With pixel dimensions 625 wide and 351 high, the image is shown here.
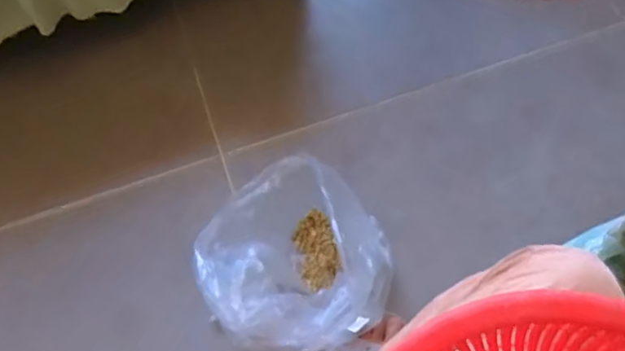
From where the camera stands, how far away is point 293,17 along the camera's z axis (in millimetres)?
1103

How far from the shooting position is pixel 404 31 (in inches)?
44.99

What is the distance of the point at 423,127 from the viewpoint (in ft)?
3.031

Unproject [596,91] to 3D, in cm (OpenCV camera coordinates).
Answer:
(49.9, -14.8, 95.4)

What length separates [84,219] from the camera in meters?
0.859

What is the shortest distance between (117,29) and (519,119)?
0.715 metres

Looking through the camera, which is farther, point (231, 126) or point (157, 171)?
point (231, 126)

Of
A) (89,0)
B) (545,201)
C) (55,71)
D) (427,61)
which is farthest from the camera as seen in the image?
(427,61)

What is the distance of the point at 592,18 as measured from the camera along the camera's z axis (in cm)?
104.7

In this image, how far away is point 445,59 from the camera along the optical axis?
1149 mm

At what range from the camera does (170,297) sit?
2.783ft

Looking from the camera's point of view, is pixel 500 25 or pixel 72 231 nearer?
pixel 72 231

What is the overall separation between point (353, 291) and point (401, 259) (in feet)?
0.469

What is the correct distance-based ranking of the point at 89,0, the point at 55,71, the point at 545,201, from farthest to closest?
the point at 55,71 → the point at 89,0 → the point at 545,201

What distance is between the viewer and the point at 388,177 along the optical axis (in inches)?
34.00

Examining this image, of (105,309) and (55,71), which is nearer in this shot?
(105,309)

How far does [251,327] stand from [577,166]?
23.08 inches

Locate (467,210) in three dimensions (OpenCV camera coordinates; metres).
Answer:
(0.233, 0.053, 0.831)

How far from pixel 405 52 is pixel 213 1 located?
15.72 inches

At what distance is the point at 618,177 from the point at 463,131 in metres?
0.255

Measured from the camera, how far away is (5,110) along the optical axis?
1.053m

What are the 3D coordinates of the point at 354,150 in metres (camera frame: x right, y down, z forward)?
(0.067, -0.040, 0.879)

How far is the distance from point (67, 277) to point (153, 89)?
413 millimetres
